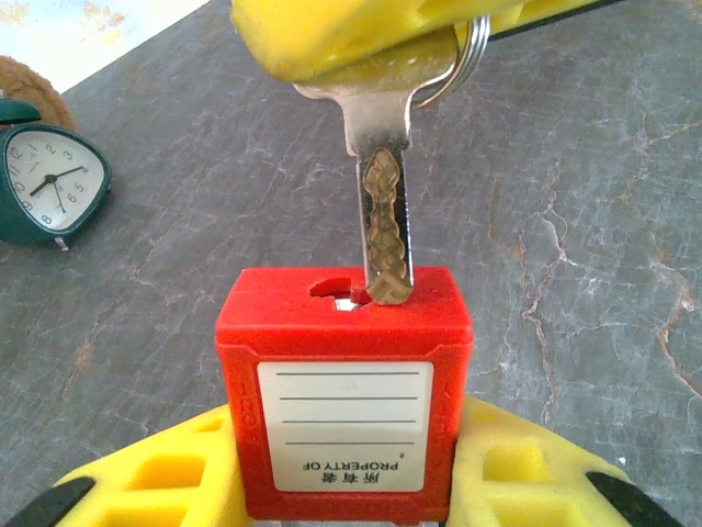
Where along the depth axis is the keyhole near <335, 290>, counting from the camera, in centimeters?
7.7 centimeters

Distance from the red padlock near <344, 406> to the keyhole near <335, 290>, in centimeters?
2.0 centimeters

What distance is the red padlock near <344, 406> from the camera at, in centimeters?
6.9 centimeters

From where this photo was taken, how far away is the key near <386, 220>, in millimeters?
67 millimeters

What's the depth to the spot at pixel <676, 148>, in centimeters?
29.8 centimeters

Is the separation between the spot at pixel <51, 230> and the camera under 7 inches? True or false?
False

